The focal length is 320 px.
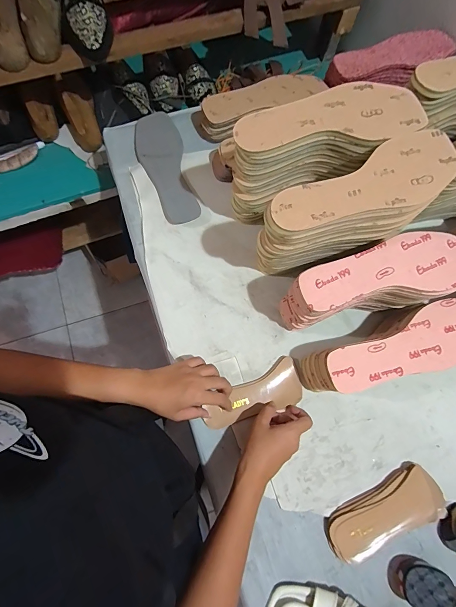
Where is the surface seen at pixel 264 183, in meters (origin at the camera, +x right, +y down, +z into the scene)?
(0.052, -0.170, 0.455)

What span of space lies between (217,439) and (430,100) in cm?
55.1

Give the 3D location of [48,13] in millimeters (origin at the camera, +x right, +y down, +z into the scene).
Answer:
(-319, -515, 571)

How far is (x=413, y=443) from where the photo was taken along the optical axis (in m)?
0.484

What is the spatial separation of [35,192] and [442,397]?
92.0 cm

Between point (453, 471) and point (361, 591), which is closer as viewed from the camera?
point (361, 591)

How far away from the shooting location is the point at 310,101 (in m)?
0.394

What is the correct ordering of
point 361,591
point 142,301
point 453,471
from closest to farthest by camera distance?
point 361,591 → point 453,471 → point 142,301

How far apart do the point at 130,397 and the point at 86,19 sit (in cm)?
66.1

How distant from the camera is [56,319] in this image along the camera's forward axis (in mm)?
1298

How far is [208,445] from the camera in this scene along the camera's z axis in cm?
47.2

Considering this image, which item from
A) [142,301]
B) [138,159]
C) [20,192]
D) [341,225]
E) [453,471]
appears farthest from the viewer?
[142,301]

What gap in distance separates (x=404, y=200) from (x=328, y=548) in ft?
1.524

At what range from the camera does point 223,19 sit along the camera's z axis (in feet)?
2.110

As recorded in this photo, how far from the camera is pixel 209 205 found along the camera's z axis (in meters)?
0.618

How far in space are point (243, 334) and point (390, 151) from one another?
31.7 centimetres

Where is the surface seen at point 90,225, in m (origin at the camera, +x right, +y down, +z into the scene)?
(-0.520, -0.293, 1.211)

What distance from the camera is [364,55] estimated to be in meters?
0.601

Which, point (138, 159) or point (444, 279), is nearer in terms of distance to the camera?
point (444, 279)

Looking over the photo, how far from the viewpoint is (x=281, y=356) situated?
51.4 cm

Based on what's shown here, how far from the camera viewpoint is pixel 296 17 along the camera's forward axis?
0.678 m

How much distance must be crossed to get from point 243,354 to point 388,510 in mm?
291

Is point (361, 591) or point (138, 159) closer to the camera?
point (361, 591)
